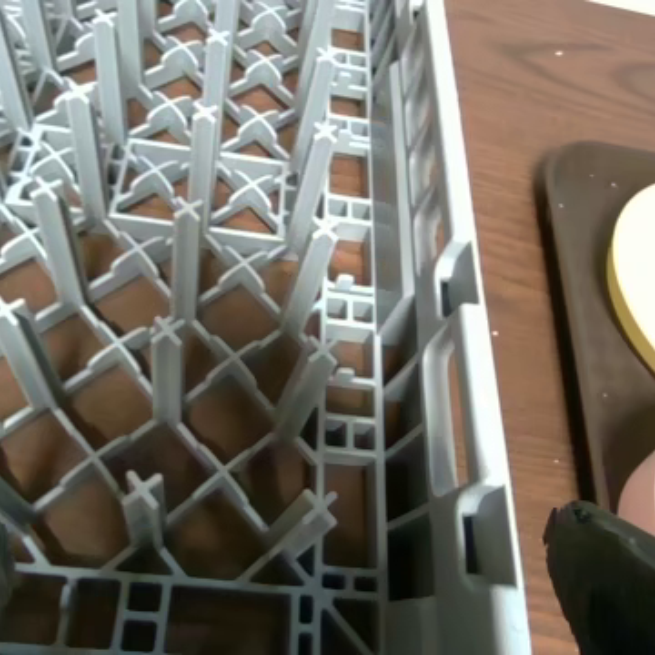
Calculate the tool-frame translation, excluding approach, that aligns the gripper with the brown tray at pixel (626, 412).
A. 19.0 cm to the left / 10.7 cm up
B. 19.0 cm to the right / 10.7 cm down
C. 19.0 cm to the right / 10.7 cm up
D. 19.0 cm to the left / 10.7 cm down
B. 19.0 cm to the right / 10.7 cm down

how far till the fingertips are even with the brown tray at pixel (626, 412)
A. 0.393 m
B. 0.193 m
B. 0.193 m

